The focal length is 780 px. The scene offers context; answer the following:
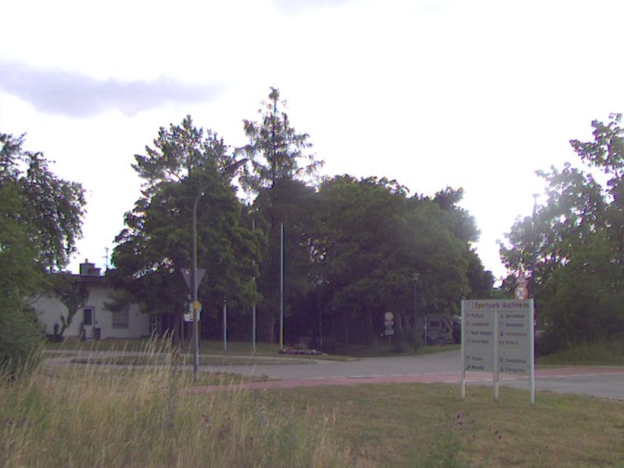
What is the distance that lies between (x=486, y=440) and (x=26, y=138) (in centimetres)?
1786

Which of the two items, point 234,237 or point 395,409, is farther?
point 234,237

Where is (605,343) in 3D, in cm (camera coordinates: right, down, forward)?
(1259, 459, 3478)

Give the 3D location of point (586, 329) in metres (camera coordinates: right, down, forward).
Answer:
(12.30, 4.21, 36.30)

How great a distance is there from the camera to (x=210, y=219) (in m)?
34.0

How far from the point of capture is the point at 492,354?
1410 cm

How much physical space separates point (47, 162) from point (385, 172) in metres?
37.9

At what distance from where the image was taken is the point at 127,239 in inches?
1379

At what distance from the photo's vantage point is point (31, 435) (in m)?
6.50

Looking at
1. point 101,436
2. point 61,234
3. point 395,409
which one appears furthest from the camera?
point 61,234

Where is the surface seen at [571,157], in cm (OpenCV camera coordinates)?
(1134, -316, 3609)

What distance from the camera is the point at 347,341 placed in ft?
227

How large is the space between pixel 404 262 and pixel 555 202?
19316mm

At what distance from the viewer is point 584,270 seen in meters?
32.9

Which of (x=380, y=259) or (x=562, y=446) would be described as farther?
(x=380, y=259)

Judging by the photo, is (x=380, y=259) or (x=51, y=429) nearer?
(x=51, y=429)

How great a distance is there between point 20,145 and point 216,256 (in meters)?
11.4

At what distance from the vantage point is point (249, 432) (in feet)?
25.5

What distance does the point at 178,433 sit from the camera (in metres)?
7.53

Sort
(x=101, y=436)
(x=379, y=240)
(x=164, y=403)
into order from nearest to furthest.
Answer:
1. (x=101, y=436)
2. (x=164, y=403)
3. (x=379, y=240)

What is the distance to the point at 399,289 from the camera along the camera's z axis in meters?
56.7

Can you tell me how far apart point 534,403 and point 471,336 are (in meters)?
1.88

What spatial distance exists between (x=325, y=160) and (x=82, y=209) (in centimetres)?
2668
